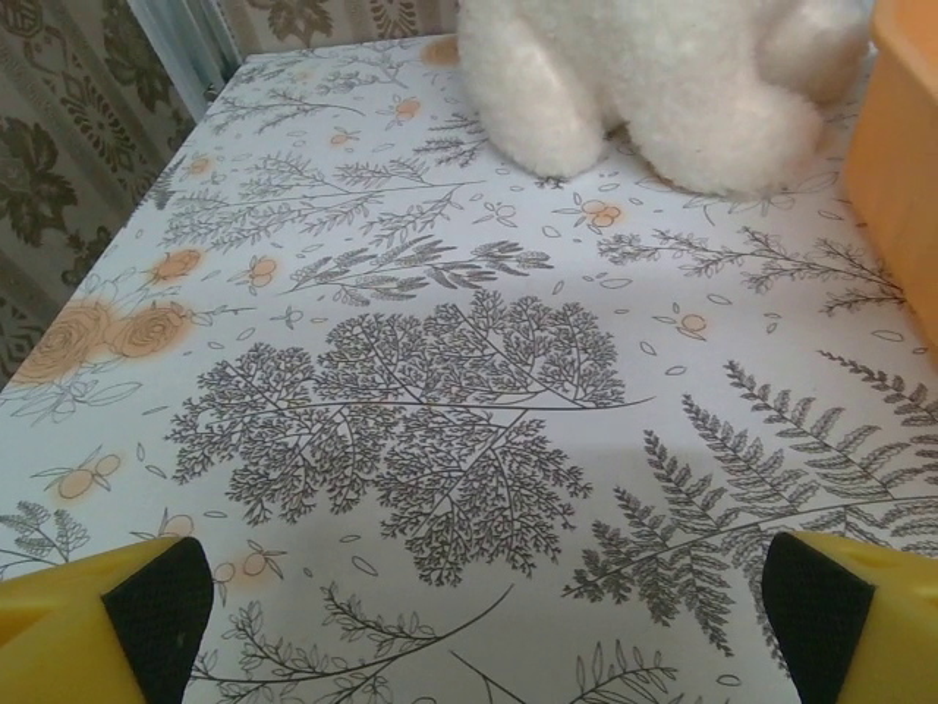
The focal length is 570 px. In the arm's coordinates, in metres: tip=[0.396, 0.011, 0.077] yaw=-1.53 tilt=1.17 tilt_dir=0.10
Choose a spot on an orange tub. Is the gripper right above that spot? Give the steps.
Orange tub: at (890, 172)
Where the gripper would land: (518, 655)
Gap right in the picture ≈ 0.130 m
Gap up in the picture ≈ 0.128 m
Picture right, in the arm's axes = (cos(yaw), sin(yaw)) = (cos(-1.53), sin(-1.53)) = (0.041, -0.999)
Picture up, in the arm's axes = (-sin(yaw), cos(yaw)) = (0.999, 0.041)
Move = gap right × picture right + gap up × picture up = 0.130 × (0.041, -0.999) + 0.128 × (0.999, 0.041) = (0.133, -0.125) m
Goal = tip + move = (0.396, 0.011) + (0.133, -0.125) = (0.529, -0.114) m
Distance to move = √(0.133² + (-0.125)²) = 0.183 m
Lined up (within 0.02 m)? 0.183 ≥ 0.02, so no
